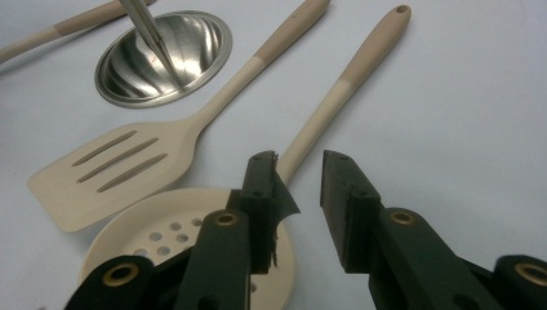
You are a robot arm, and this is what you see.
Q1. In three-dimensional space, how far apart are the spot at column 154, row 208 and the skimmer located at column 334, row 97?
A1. 14.6 cm

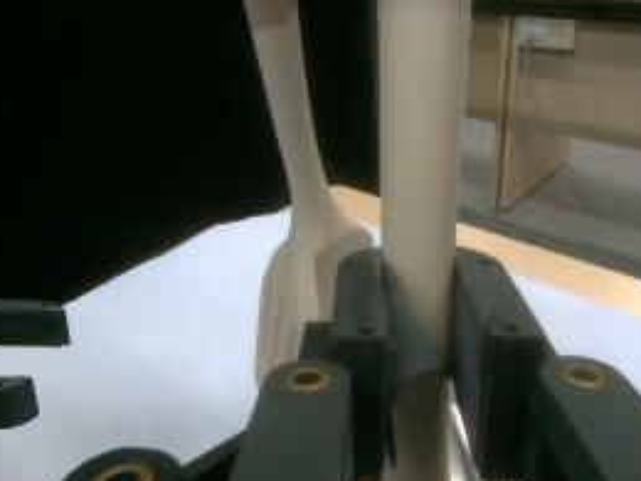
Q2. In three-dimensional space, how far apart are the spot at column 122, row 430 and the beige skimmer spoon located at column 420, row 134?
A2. 39.0 cm

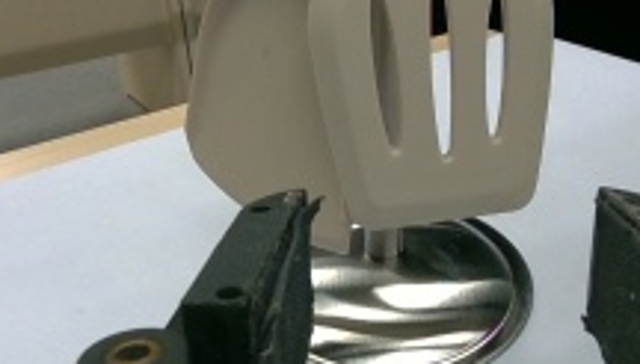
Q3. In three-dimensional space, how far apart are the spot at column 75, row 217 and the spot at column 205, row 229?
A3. 7.9 cm

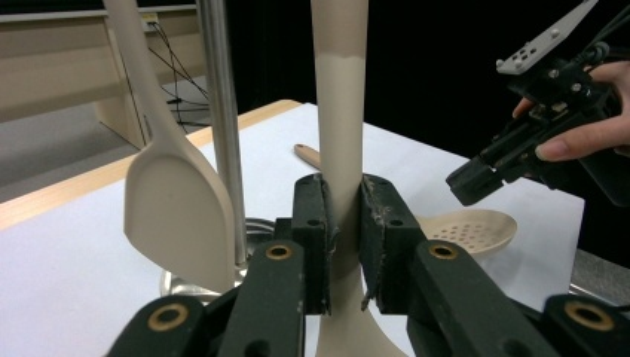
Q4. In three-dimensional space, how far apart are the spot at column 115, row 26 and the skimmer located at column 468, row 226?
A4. 35.4 cm

